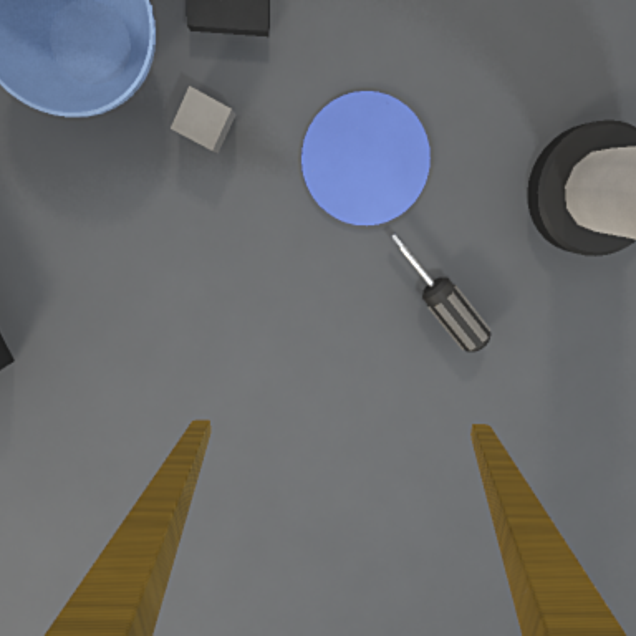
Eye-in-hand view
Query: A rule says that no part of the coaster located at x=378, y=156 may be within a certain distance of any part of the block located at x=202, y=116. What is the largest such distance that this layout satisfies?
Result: 47 mm
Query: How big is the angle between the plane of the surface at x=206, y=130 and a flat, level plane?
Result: 0°
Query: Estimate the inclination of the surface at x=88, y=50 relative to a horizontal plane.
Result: 0°
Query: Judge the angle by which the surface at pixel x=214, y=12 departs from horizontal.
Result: 0°
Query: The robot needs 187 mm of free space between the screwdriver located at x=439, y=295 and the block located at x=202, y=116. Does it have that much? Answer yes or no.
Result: No
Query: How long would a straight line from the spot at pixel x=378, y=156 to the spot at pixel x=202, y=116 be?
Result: 115 mm
